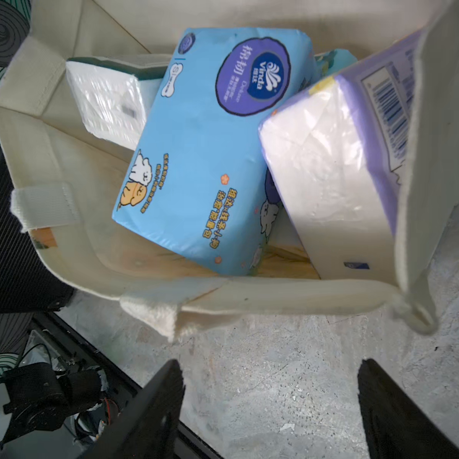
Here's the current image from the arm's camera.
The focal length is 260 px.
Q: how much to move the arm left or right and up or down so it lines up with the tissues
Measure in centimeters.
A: Left by 4 centimeters; up by 5 centimeters
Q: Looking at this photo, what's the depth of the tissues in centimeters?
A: 16 centimeters
